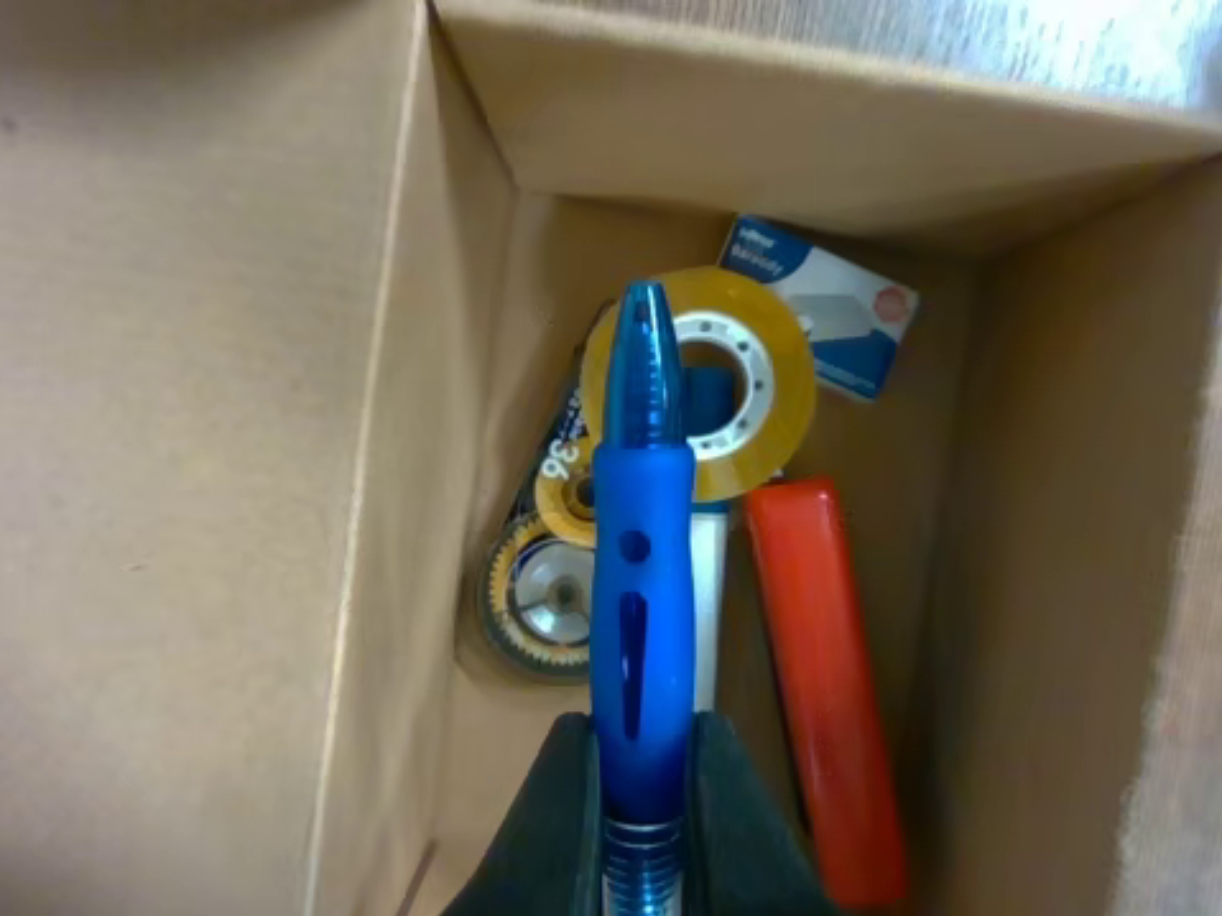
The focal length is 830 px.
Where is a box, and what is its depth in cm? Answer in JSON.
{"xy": [256, 225], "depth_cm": 12.9}
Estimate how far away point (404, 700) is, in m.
0.17
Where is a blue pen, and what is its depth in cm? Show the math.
Location: (641, 636)
Endpoints: (593, 599), (692, 599)
Apparent size = 692 - 593 = 99 px
True size ≈ 1.0 cm
Depth = focal length · true size / apparent size = 830 · 1.0 / 99 = 8.4 cm
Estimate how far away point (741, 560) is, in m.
0.23
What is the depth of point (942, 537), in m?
0.23
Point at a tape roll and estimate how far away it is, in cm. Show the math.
Location: (562, 488)
Endpoints: (563, 445), (565, 540)
Apparent size = √((565 - 563)² + (540 - 445)²) = 95 px
True size ≈ 2.4 cm
Depth = focal length · true size / apparent size = 830 · 2.4 / 95 = 21.0 cm
